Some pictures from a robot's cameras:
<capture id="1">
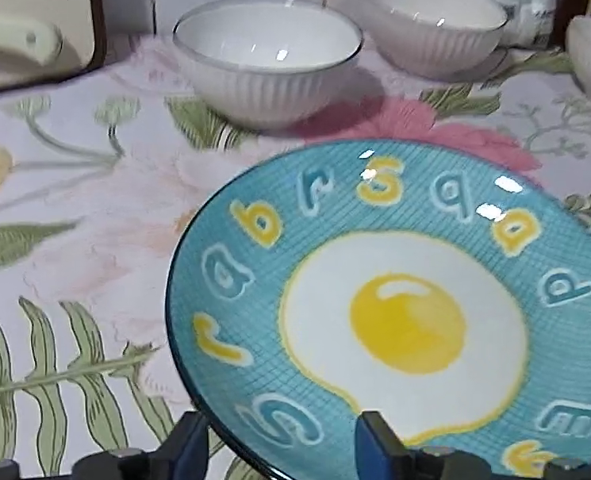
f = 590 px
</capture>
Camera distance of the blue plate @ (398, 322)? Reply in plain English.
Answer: Along the camera's viewing axis, the blue plate @ (398, 322) is 25.6 cm out.
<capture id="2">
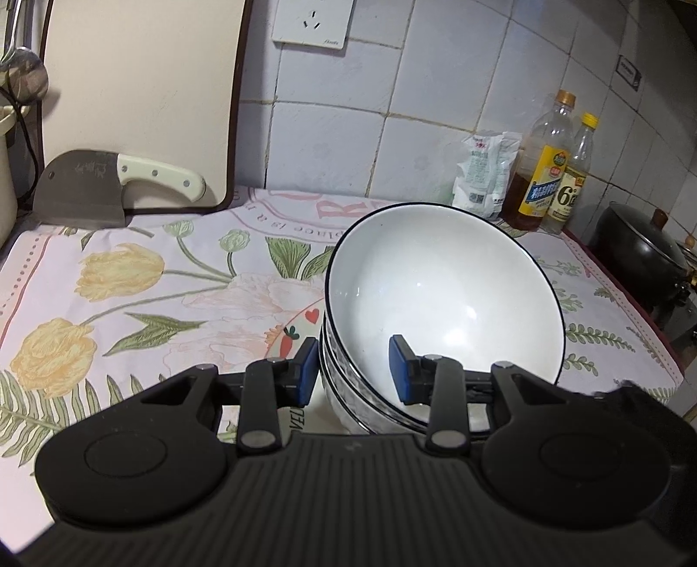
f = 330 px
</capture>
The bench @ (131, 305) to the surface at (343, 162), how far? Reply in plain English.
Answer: A string stretched from the bench @ (131, 305) to the surface at (343, 162) would measure 32.6 cm.
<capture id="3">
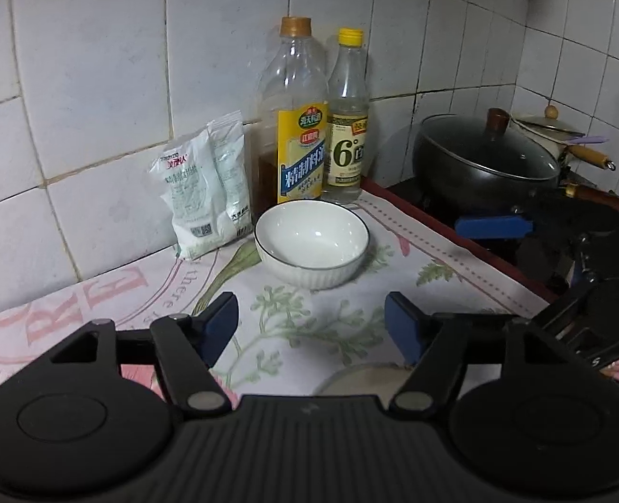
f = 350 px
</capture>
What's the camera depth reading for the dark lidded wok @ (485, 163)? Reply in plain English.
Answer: The camera sees the dark lidded wok @ (485, 163) at a depth of 43.0 cm.
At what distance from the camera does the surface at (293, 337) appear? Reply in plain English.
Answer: From where the picture was taken, the surface at (293, 337) is about 33.1 cm away.
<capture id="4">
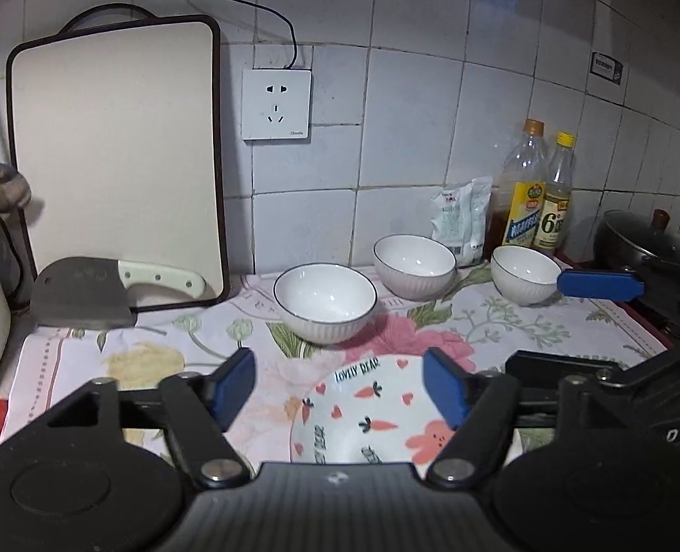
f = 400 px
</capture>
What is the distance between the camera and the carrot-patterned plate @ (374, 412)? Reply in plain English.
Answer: The carrot-patterned plate @ (374, 412) has a depth from the camera of 36.0 cm.
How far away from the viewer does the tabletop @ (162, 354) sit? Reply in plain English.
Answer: The tabletop @ (162, 354) is at a depth of 42.2 cm.
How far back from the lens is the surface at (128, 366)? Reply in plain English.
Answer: The distance between the lens and the surface at (128, 366) is 39.7 cm.
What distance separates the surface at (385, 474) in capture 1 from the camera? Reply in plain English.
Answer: Measured from the camera, the surface at (385, 474) in capture 1 is 10.8 cm away.
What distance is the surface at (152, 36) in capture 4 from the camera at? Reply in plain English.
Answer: The surface at (152, 36) in capture 4 is at a depth of 35.1 cm.
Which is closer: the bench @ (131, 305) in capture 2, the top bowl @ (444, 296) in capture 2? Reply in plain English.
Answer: Looking at the bench @ (131, 305) in capture 2 and the top bowl @ (444, 296) in capture 2, what sits nearer the lens is the top bowl.
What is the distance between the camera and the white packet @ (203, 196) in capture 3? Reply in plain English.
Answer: From where the picture was taken, the white packet @ (203, 196) in capture 3 is about 36.6 cm away.
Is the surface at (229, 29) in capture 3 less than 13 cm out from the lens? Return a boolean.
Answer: False
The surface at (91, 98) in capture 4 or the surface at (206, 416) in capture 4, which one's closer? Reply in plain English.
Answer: Looking at the surface at (206, 416) in capture 4 and the surface at (91, 98) in capture 4, the camera sits closer to the surface at (206, 416) in capture 4.
